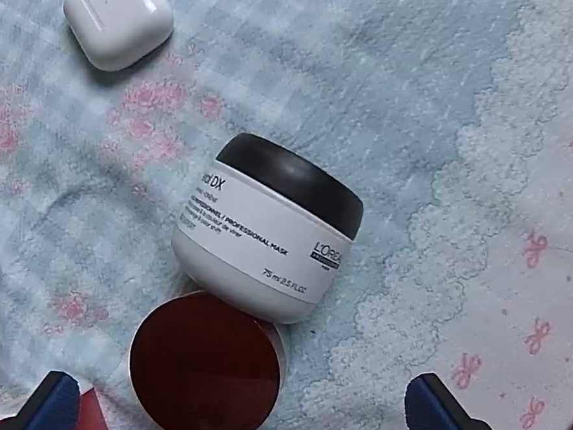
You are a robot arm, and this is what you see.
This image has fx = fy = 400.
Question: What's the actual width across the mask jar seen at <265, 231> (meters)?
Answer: 0.050

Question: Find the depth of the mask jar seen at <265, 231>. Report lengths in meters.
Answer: 0.109

